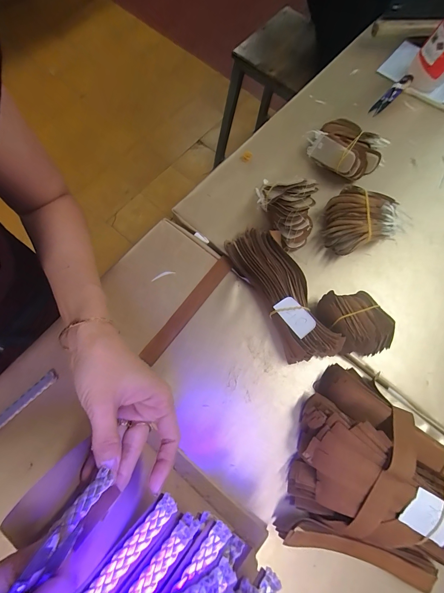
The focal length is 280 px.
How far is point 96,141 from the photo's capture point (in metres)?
1.34

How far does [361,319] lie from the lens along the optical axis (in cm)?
32.3

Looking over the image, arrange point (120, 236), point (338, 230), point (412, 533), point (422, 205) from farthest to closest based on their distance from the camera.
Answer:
1. point (120, 236)
2. point (422, 205)
3. point (338, 230)
4. point (412, 533)

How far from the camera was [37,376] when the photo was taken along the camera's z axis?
331 millimetres

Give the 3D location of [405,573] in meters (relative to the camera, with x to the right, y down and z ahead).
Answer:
(0.185, 0.279, 0.280)

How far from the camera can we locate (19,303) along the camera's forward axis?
345mm

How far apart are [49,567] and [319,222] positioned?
0.43m

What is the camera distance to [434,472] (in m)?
0.28

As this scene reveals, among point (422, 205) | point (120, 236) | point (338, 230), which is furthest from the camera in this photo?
point (120, 236)

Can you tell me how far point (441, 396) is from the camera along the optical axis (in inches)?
13.49

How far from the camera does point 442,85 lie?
0.45 m

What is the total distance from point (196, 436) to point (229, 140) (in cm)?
142.8

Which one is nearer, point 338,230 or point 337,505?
point 337,505

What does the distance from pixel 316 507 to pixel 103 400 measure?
0.782 ft

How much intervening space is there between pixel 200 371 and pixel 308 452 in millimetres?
145

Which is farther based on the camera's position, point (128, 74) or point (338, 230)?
point (128, 74)

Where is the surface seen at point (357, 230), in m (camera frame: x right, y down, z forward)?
(0.177, -0.086, 0.361)

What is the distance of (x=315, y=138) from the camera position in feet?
1.34

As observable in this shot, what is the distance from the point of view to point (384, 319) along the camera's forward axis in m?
0.32

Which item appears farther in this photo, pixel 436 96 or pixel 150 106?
pixel 150 106

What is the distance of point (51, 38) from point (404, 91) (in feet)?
5.11

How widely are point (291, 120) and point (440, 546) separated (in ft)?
1.77

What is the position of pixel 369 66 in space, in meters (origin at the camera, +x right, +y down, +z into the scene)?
(0.252, -0.394, 0.476)
